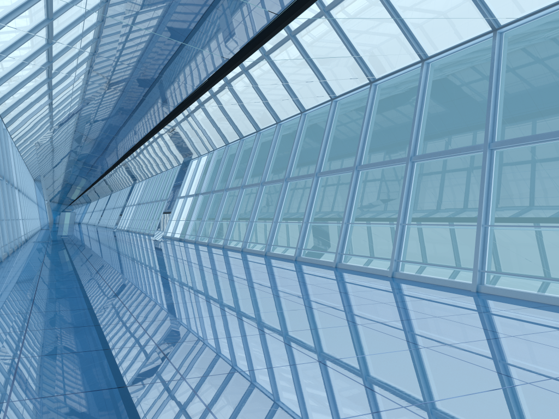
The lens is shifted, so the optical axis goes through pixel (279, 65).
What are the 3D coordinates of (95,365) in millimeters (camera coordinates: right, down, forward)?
(-1304, 2133, 3281)

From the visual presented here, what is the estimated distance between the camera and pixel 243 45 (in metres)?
7.15

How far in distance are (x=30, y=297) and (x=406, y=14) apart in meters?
6.48

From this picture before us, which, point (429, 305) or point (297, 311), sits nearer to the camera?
point (297, 311)

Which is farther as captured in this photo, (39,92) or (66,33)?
(39,92)

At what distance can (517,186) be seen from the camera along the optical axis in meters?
50.7

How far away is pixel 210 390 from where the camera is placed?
2.82m

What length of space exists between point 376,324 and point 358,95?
1670 inches

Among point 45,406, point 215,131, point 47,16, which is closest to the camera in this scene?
point 45,406

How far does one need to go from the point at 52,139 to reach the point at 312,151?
2398cm

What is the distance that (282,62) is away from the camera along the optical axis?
841cm

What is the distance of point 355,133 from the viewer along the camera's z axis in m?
43.6

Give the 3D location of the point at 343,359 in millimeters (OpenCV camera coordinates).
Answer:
(477, 2210, 3469)

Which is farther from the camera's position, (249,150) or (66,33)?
(249,150)

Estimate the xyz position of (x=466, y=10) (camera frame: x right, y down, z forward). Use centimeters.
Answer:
(290, -86, 716)

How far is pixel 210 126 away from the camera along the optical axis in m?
15.2

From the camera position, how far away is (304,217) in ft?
41.0

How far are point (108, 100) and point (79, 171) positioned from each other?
20.0 meters

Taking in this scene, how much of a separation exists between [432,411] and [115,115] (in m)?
12.0

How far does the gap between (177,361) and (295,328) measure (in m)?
1.46

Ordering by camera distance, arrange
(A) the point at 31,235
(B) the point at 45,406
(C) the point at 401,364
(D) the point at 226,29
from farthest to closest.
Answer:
1. (A) the point at 31,235
2. (D) the point at 226,29
3. (C) the point at 401,364
4. (B) the point at 45,406

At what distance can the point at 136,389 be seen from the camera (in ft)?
9.30

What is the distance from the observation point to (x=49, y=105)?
44.4 ft
